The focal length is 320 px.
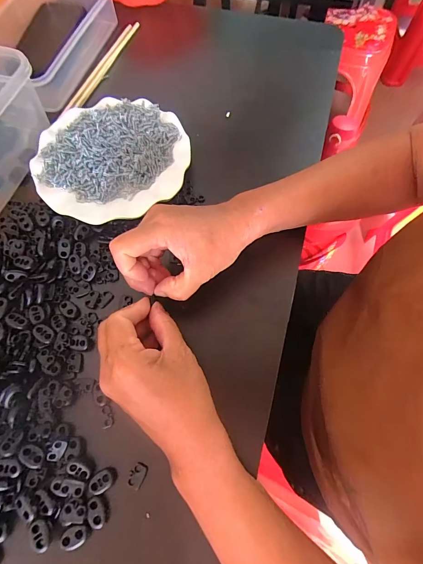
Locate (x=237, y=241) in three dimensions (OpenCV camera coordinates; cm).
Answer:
(2.3, -3.6, 27.7)

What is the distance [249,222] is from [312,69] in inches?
13.84

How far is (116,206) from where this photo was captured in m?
0.363

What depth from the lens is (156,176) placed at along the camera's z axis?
0.376m

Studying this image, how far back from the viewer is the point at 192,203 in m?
0.371

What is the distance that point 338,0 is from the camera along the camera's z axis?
1.751ft

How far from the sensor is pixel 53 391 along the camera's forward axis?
282mm

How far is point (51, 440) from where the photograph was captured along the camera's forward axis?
272 mm

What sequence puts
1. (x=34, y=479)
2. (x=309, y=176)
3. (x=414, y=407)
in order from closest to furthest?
(x=414, y=407)
(x=34, y=479)
(x=309, y=176)

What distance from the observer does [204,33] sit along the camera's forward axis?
529mm

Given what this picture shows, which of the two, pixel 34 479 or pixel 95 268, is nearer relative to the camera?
pixel 34 479

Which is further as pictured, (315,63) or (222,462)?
(315,63)

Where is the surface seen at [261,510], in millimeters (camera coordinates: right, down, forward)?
(34, 154, 218)

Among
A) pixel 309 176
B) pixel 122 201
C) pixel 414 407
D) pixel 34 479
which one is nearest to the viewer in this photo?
pixel 414 407

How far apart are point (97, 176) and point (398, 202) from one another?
34.2 cm

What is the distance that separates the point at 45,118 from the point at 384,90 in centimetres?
167.6

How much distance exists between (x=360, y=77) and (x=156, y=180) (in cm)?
102.3

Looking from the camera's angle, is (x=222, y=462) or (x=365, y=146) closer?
(x=222, y=462)

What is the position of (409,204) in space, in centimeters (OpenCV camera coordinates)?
(21.5, -8.5, 34.0)

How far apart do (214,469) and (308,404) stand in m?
0.195

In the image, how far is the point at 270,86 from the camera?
1.492 feet

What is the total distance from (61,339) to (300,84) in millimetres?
474

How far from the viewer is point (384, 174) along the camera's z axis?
12.23 inches
